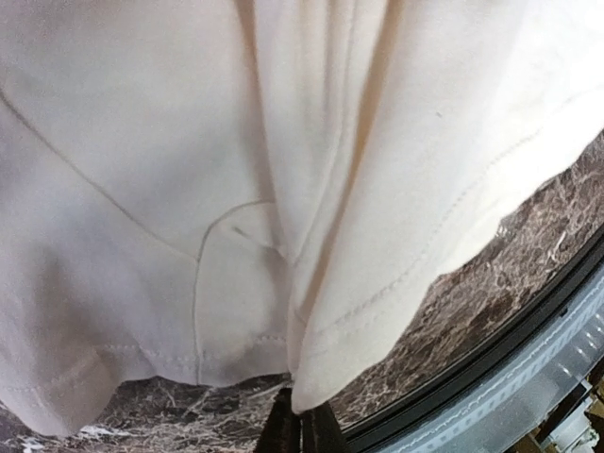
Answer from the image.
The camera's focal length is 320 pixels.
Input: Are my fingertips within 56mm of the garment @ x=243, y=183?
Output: No.
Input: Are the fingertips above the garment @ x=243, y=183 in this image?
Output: No.
